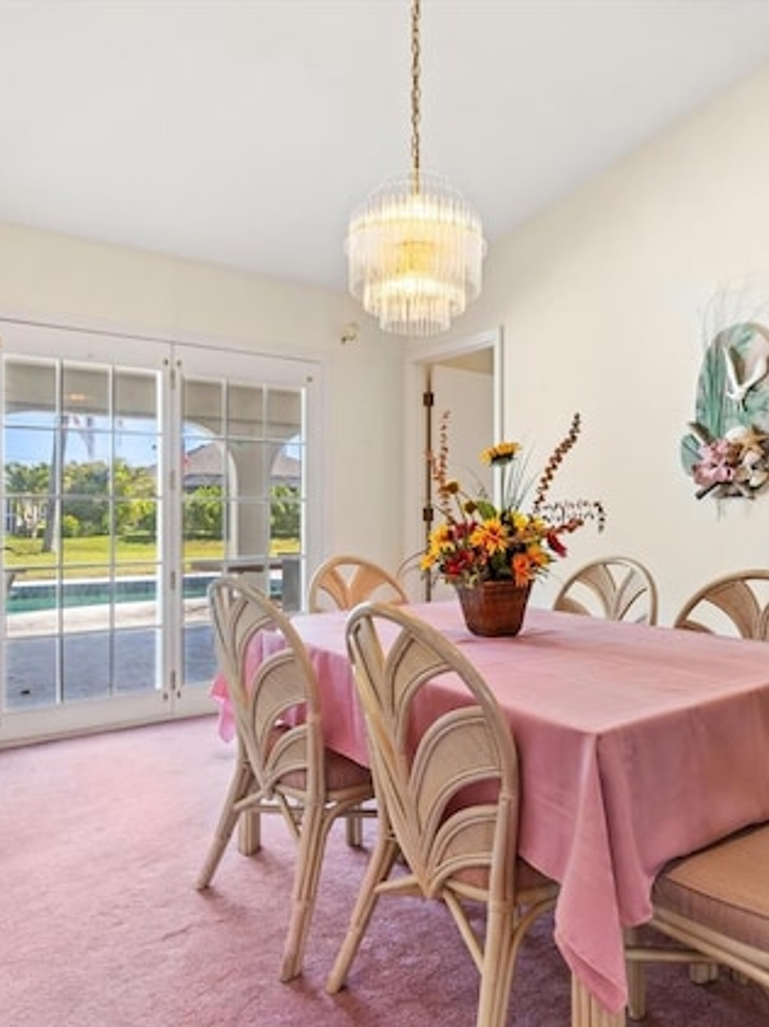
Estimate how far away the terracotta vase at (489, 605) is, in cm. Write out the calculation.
Edge pixels: (456, 590), (531, 590)
True size ≈ 22.2 cm
Apparent size = 531 - 456 = 75 px
Focal length ≈ 760 px
Distance = focal length * true size / apparent size = 760 * 22.2 / 75 = 225.0 cm
